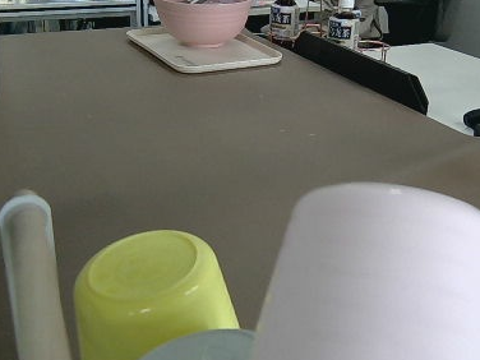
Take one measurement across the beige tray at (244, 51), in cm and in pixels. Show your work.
Real size: about 26.2 cm
Opposite edges: (143, 48), (279, 58)
Size in the image = sqrt((279 - 143)^2 + (58 - 48)^2) = 136 px
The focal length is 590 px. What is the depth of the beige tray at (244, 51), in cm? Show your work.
Depth = focal length * real size / size in the image = 590 * 26.2 / 136 = 113.7 cm
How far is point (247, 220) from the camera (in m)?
0.584
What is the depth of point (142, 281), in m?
0.230
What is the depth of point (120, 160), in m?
0.691
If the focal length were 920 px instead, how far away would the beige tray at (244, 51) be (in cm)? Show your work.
Depth = focal length * real size / size in the image = 920 * 26.2 / 136 = 177.2 cm
